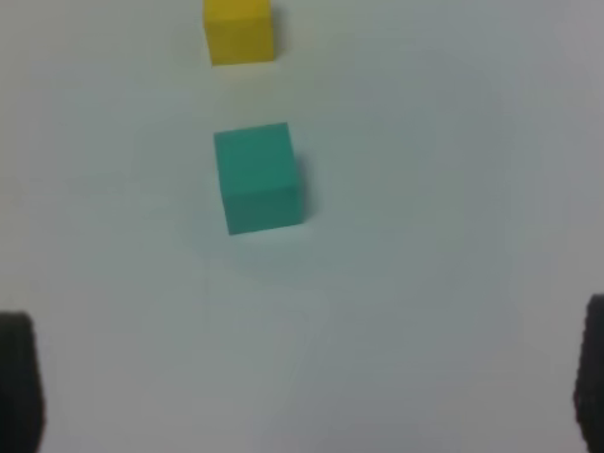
1. Lateral shift needed to align the end effector with the teal block located at x=261, y=182? (in mm)
left 2 mm
